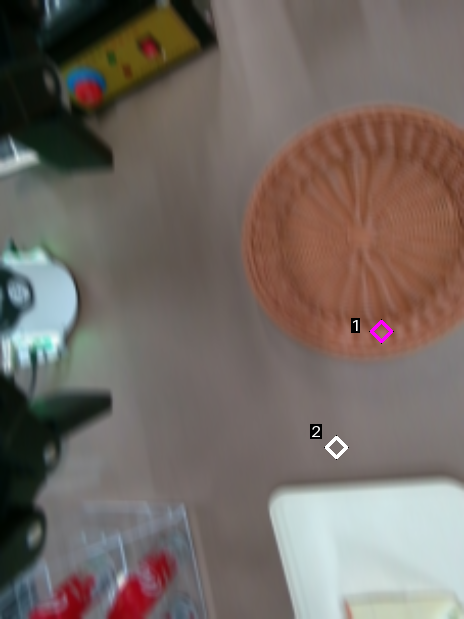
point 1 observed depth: 17.9 inches
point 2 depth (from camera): 20.2 inches
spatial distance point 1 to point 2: 6.9 inches
